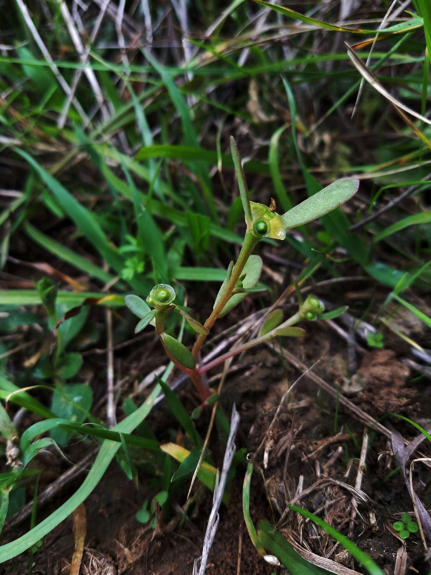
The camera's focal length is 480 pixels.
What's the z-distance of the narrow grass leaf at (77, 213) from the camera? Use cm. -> 14.4 centimeters
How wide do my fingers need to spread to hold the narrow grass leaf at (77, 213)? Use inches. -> 0.2 inches
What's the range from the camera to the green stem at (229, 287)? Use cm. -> 8.9 centimeters
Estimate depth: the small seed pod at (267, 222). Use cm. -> 8.1 centimeters
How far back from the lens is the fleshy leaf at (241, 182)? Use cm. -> 7.7 centimeters
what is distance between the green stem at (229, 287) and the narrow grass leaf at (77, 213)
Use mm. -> 74 millimeters
